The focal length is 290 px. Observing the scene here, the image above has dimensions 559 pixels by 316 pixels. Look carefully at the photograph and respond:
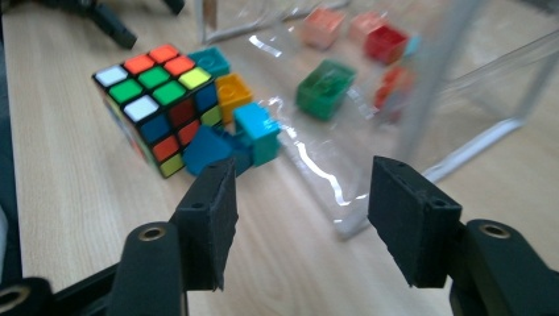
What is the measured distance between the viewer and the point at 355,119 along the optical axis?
243mm

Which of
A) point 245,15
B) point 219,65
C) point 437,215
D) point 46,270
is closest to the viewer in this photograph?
point 437,215

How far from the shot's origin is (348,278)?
0.545ft

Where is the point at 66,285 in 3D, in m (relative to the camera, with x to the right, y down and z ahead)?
(-0.117, 0.070, 0.157)

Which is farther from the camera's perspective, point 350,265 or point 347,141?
point 347,141

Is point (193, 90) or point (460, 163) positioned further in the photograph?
point (460, 163)

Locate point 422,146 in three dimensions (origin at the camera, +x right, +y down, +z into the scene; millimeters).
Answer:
(114, -9, 228)

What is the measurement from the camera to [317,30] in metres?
0.283

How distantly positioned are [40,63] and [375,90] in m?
0.317

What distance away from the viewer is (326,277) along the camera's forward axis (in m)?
0.166

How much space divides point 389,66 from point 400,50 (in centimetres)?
1.7

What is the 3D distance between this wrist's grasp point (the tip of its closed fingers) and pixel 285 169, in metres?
0.098

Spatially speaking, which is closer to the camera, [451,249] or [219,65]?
[451,249]

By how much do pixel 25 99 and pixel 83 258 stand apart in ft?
0.544

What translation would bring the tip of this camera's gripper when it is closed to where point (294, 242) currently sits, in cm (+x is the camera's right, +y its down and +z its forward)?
(0.1, 4.6, 6.5)

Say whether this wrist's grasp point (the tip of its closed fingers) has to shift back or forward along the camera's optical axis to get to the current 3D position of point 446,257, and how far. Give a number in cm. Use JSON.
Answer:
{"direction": "back", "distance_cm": 4.2}

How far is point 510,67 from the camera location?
0.987ft

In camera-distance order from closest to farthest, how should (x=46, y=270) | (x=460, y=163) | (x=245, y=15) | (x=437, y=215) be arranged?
(x=437, y=215) → (x=46, y=270) → (x=460, y=163) → (x=245, y=15)

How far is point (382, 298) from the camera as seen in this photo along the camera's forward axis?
0.161m

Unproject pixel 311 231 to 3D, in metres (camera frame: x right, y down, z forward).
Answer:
(0.021, 0.047, 0.183)

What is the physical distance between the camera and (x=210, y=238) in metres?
0.068

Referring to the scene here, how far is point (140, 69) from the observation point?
0.180 metres

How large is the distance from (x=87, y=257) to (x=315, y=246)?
135 mm

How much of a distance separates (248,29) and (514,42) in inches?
12.13

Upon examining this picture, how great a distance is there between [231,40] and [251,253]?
0.229 meters

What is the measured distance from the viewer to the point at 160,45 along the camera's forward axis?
29.8cm

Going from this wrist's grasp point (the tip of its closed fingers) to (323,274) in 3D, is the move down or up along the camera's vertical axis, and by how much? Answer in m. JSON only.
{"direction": "down", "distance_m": 0.061}
